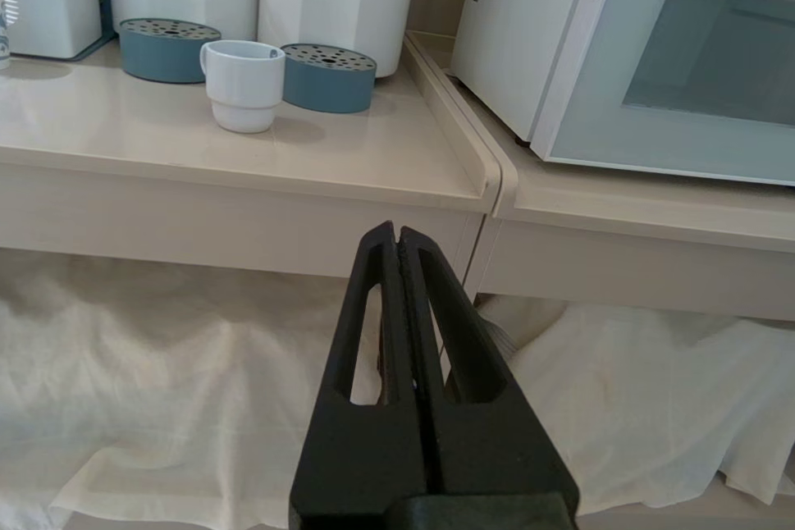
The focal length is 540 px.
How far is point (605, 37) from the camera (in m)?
0.497
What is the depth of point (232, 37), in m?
0.731
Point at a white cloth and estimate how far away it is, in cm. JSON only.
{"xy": [93, 385], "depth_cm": 71.1}
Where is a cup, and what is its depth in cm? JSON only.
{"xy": [242, 65], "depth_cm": 48.9}
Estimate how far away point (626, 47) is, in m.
0.505
